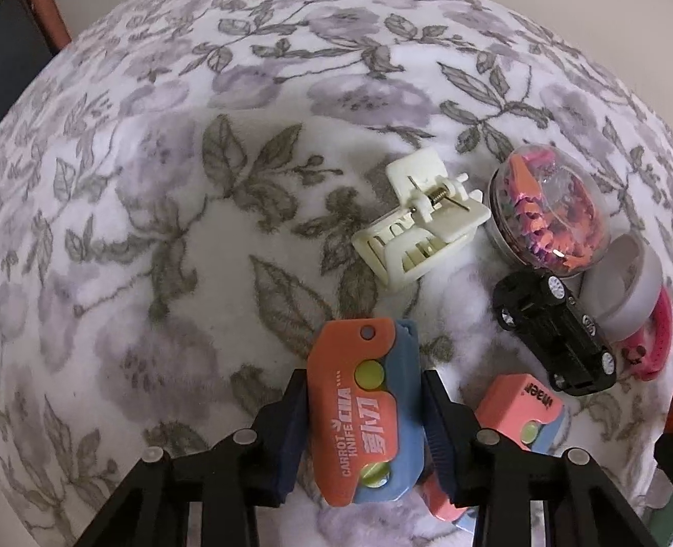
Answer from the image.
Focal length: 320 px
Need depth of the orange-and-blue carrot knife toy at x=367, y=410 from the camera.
The camera is 9.5 centimeters from the orange-and-blue carrot knife toy at x=367, y=410.
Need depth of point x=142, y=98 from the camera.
The camera is 18.2 centimeters from point x=142, y=98.
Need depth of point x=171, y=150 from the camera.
The camera is 15.7 centimeters from point x=171, y=150.
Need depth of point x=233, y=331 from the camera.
The camera is 13.0 centimeters from point x=233, y=331.
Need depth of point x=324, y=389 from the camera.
The camera is 9.9 centimeters from point x=324, y=389.
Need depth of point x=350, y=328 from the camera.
The camera is 10.6 centimeters from point x=350, y=328.
